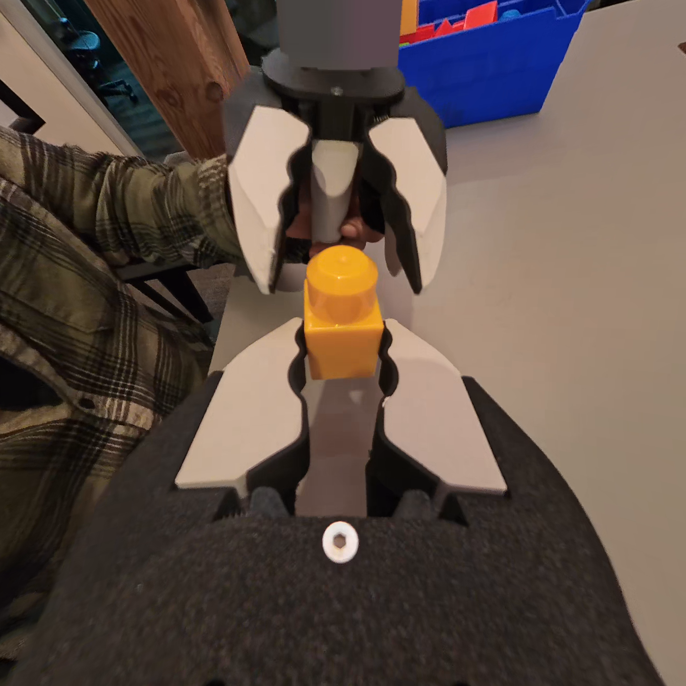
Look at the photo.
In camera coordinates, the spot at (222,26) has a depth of 1.9 feet.
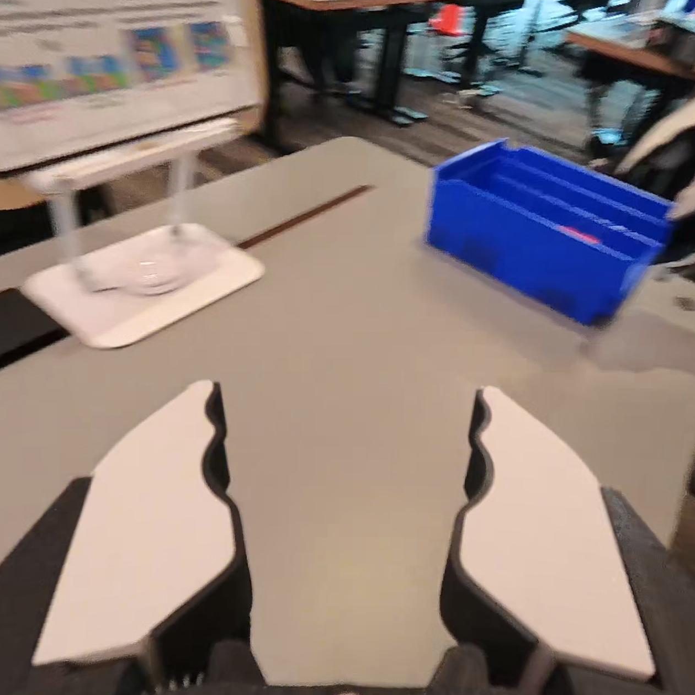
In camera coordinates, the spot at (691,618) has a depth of 0.2 feet.
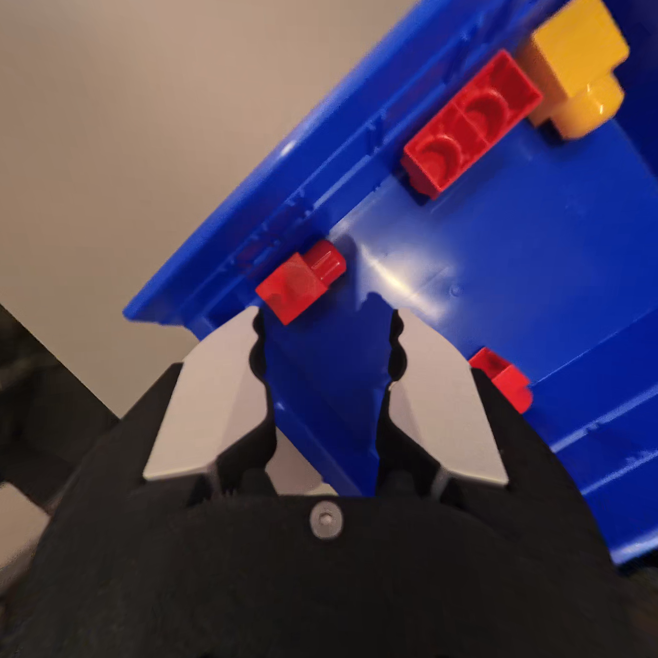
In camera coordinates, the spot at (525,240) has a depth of 0.6 feet.
